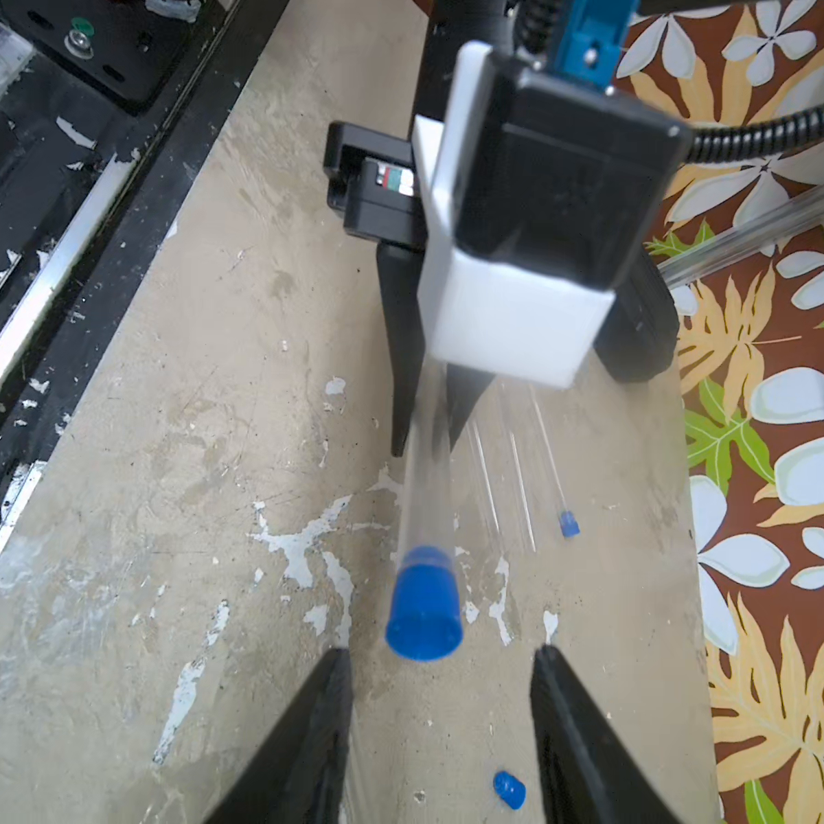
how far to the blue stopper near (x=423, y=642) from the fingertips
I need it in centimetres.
Close to 0.7 cm.
